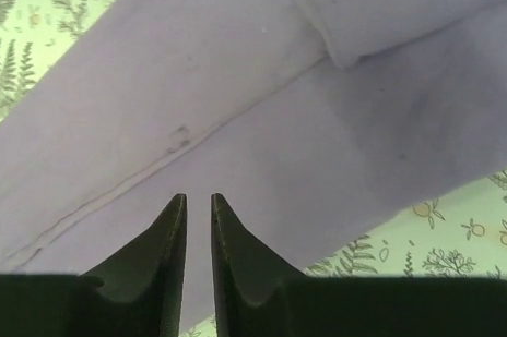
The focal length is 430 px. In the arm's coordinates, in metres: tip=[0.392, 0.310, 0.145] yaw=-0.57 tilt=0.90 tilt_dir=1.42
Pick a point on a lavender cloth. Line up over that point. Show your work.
Lavender cloth: pixel (343, 148)
Going straight down, the gripper lands at: (293, 166)
Gap right in the picture ≈ 0.029 m
Gap up in the picture ≈ 0.012 m
Picture right, in the arm's axes = (cos(yaw), sin(yaw)) = (cos(-0.57), sin(-0.57)) = (0.842, -0.540)
Picture up, in the arm's axes = (-sin(yaw), cos(yaw)) = (0.540, 0.842)
Move = gap right · picture right + gap up · picture up = 0.029 · (0.842, -0.540) + 0.012 · (0.540, 0.842) = (0.031, -0.006) m
Goal = tip + move = (0.392, 0.310) + (0.031, -0.006) = (0.423, 0.304) m
Distance to move = √(0.031² + (-0.006)²) = 0.032 m
Already lined up (within 0.02 m)? 0.032 ≥ 0.02, so no
